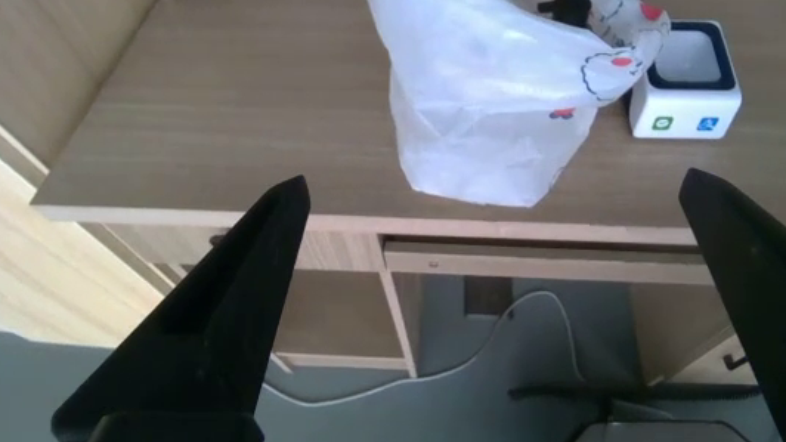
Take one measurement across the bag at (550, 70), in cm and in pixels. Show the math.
Real span ≈ 18.5 cm
Edge pixels: (392, 70), (644, 70)
Span in pixels = 644 - 392 = 252 px
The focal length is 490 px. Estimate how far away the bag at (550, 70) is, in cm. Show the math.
Distance = focal length × real span / span in pixels = 490 × 18.5 / 252 = 36.0 cm
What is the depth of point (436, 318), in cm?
111.9
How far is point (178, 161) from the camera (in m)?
0.48
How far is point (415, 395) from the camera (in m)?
1.03
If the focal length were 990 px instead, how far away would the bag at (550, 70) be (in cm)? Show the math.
Distance = focal length × real span / span in pixels = 990 × 18.5 / 252 = 72.7 cm
